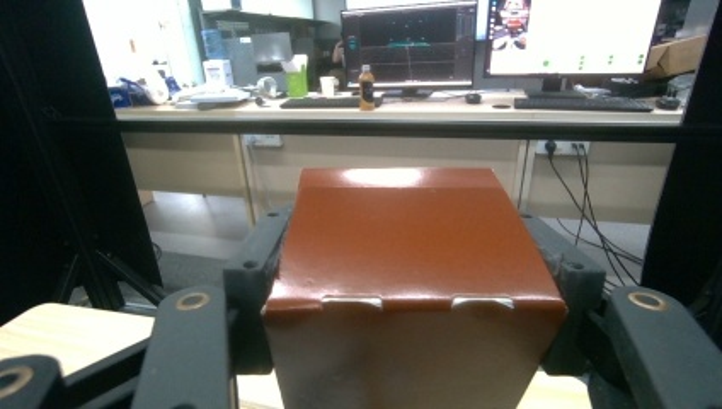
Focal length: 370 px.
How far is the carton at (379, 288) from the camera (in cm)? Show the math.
True size ≈ 5.2 cm
Edges: (273, 288), (555, 288)
Apparent size = 555 − 273 = 282 px
Depth = focal length × true size / apparent size = 370 × 5.2 / 282 = 6.8 cm
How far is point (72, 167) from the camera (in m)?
1.26
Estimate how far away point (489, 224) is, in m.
0.09
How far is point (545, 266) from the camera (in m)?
0.07
